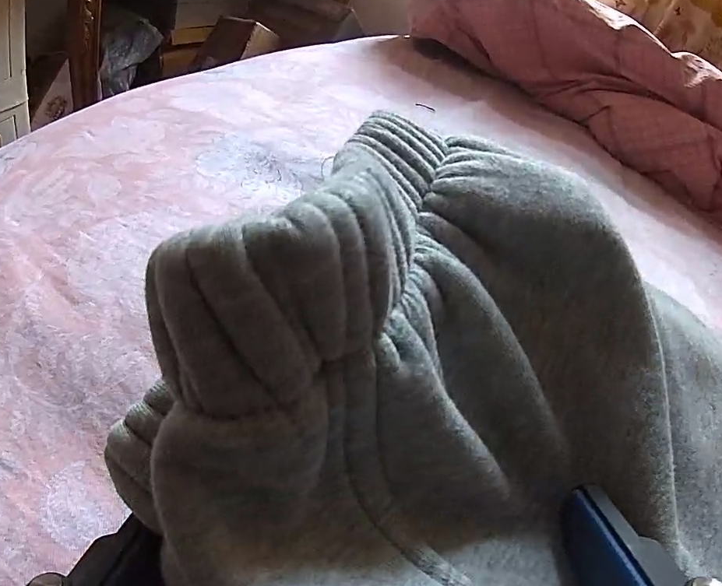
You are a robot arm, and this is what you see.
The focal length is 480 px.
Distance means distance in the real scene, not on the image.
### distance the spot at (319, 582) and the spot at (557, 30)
57.7 centimetres

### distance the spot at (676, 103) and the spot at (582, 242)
48.1 centimetres

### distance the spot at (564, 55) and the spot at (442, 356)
53.3 centimetres

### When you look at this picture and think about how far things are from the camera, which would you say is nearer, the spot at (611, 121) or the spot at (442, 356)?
The spot at (442, 356)

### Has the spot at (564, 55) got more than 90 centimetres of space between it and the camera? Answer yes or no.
No

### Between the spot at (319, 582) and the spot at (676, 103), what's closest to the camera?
The spot at (319, 582)

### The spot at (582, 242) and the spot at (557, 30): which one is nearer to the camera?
The spot at (582, 242)

